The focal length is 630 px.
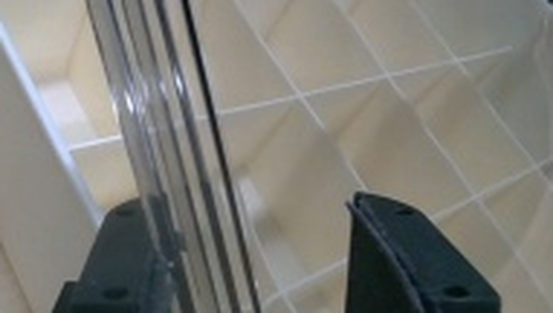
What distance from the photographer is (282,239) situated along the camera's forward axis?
0.828ft

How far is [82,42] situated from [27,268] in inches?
3.59

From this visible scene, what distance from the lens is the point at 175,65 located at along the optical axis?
86 mm

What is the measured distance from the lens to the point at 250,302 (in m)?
0.091

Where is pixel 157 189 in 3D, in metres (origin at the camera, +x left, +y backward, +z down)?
(0.017, -0.088, 0.005)

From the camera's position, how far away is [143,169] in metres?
0.088

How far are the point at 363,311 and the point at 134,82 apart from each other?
4.6 centimetres

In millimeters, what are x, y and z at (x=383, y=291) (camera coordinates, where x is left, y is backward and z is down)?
(-14, -86, 18)

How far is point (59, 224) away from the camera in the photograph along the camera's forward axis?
0.155 meters

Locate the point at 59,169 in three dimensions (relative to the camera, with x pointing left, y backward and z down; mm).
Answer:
(53, -147, 3)

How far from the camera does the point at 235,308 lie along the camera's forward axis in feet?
0.297

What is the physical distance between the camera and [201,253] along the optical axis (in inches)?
3.49

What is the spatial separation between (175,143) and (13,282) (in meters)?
0.134

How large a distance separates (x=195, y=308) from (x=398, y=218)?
33mm

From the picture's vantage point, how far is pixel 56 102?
0.778 feet

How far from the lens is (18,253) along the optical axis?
0.604 feet
